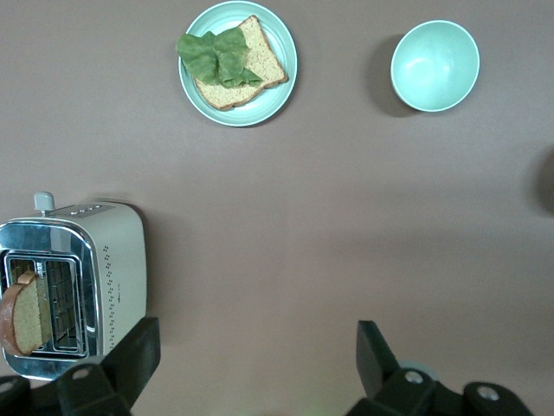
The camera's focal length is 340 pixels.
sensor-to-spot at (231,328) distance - 668 mm.
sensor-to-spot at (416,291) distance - 637 mm.
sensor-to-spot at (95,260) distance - 474 mm.
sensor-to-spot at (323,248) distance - 631 mm.
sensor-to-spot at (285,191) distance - 615 mm.
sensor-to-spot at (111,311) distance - 516 mm.
